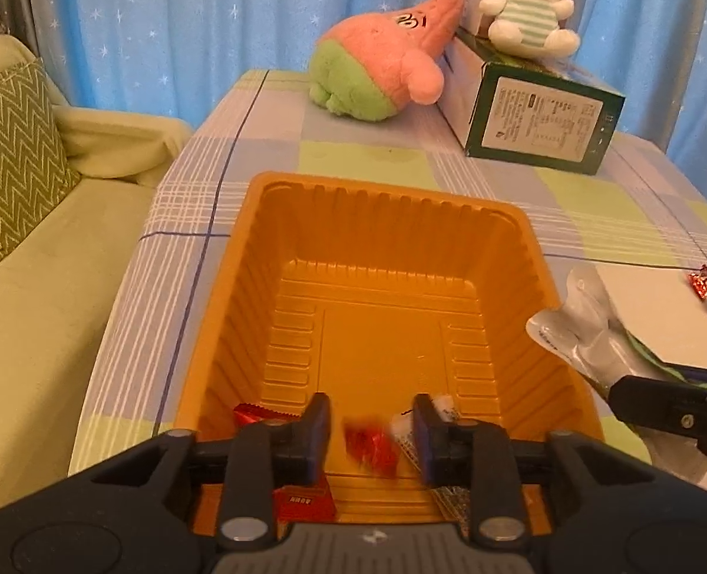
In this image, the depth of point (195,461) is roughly 91 mm.
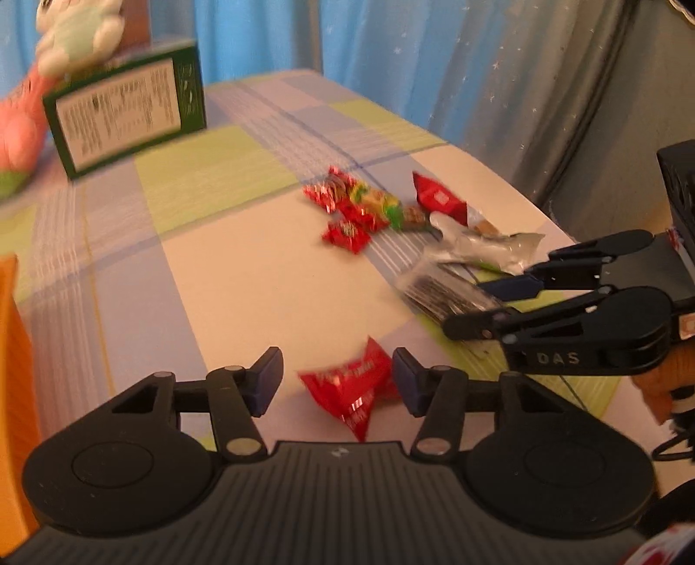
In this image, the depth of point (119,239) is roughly 248 mm.
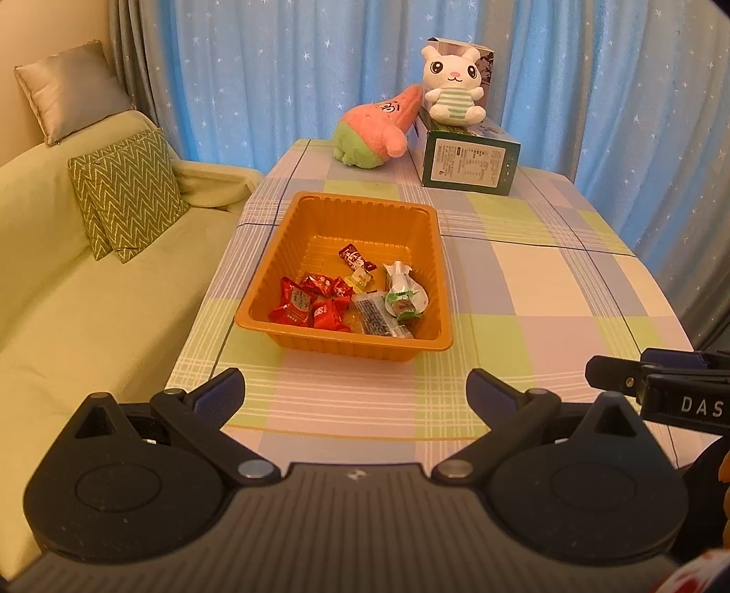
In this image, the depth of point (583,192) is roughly 927 mm.
